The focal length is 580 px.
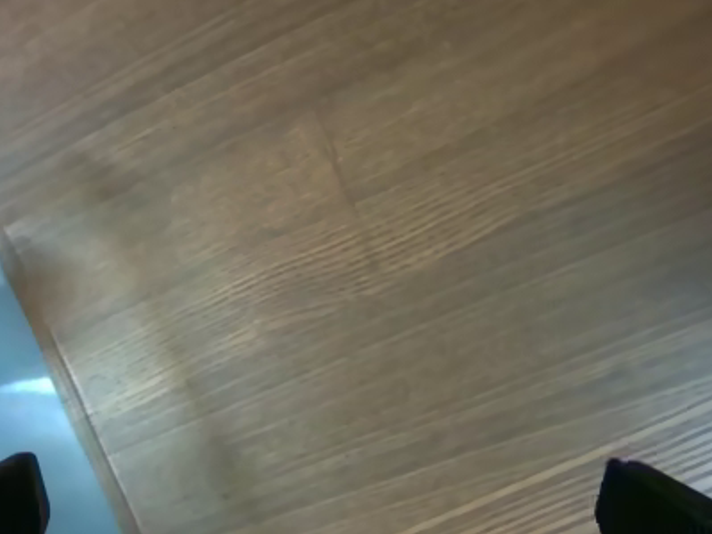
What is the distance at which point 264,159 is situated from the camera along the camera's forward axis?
0.31 m

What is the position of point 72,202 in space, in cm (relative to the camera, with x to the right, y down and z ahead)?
(-16.2, -3.7, 32.5)

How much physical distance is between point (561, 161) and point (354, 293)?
12.6 centimetres

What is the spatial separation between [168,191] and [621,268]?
243 mm

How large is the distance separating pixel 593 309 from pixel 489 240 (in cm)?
6.2

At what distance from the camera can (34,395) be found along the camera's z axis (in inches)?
11.89

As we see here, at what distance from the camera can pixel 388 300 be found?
30.5cm

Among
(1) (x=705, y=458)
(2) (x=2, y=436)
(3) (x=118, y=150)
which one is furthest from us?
(3) (x=118, y=150)

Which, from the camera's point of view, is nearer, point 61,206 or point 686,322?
point 686,322

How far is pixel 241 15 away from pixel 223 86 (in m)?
0.04

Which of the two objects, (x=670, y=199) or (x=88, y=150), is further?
(x=88, y=150)

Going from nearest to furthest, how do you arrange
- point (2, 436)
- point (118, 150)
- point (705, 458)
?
point (2, 436)
point (705, 458)
point (118, 150)

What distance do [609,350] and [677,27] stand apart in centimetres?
16.6

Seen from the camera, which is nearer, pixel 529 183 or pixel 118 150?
pixel 529 183

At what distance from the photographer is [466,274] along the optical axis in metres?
0.30

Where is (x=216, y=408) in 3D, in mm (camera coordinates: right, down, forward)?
(-76, 77, 313)

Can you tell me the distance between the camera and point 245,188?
0.32m

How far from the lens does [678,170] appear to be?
0.959 ft

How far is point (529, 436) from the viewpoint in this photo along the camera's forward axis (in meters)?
0.30

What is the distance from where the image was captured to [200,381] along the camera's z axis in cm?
31.4

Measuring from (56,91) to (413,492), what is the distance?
0.980 feet

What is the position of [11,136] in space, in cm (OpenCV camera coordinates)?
(-20.1, -7.6, 33.0)

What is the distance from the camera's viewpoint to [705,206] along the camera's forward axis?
0.29 m
